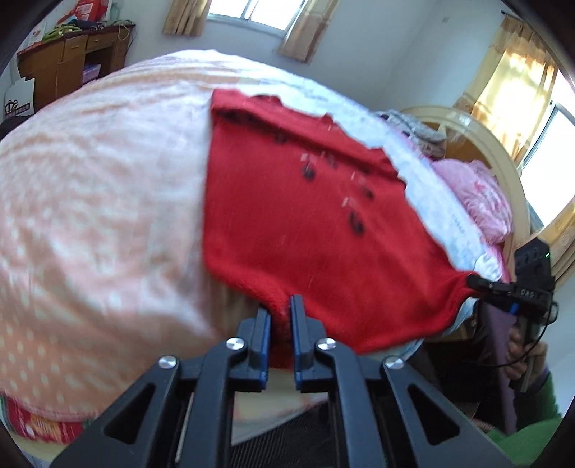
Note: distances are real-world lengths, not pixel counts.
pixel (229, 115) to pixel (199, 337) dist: 27.2 cm
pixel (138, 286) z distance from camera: 11.6 cm
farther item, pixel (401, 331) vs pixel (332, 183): pixel (332, 183)
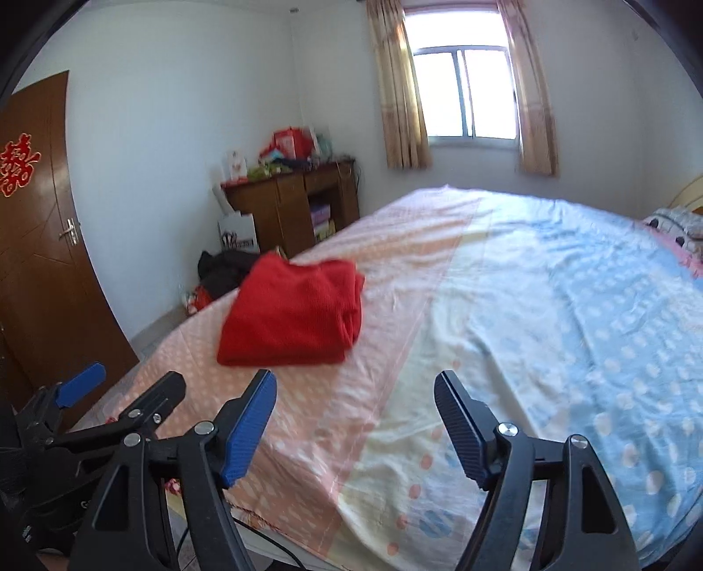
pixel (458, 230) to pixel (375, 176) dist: 183.9 cm
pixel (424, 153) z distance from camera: 190.6 cm
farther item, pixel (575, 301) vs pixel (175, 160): pixel (175, 160)
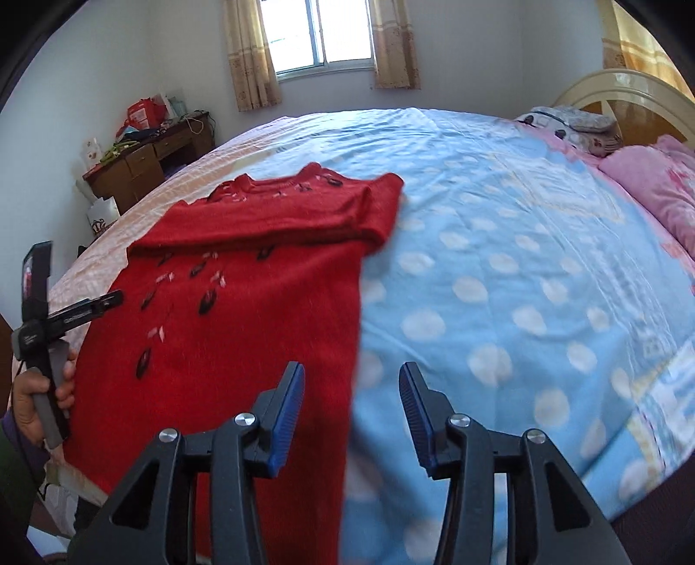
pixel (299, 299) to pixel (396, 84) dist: 200.5 cm
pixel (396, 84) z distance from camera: 143.8 cm
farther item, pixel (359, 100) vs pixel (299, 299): pixel (359, 100)
